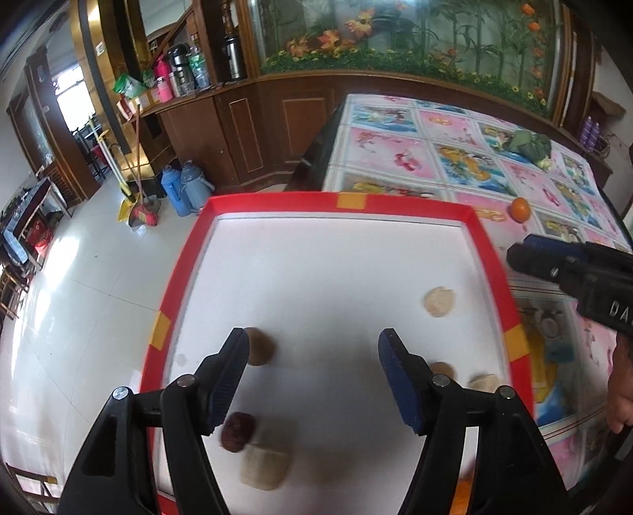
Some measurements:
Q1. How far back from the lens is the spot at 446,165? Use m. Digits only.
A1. 0.303

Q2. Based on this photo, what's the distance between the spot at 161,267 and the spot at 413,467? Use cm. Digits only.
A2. 150.0

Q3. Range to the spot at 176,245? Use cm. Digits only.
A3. 133.5

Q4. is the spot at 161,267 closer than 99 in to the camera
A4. yes

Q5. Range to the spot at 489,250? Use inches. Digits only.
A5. 6.9

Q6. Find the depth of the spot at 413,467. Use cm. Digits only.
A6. 10.6

